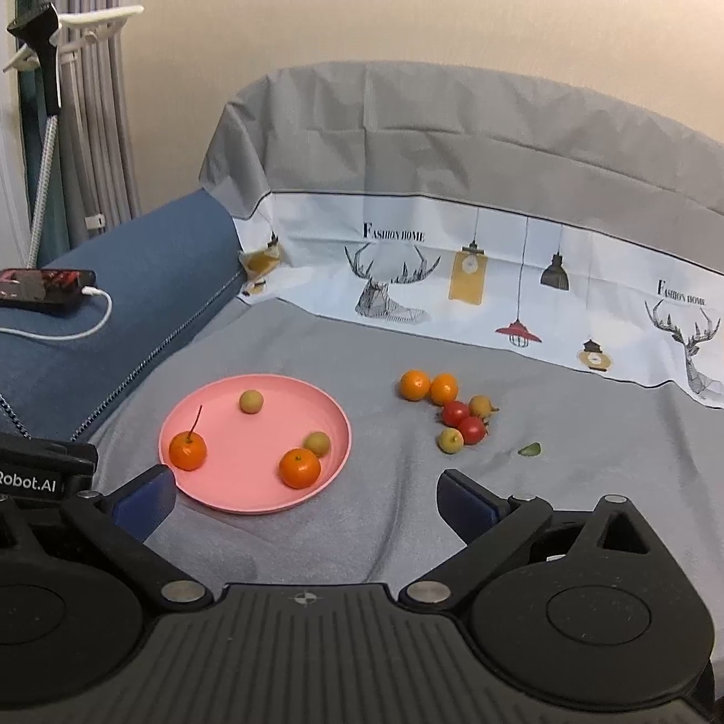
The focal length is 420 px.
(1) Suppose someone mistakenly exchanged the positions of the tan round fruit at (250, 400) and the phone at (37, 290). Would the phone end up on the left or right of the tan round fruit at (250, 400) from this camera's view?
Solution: right
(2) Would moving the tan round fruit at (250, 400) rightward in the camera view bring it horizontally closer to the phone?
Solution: no
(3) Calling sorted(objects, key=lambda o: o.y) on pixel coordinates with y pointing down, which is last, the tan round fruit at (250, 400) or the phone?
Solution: the tan round fruit
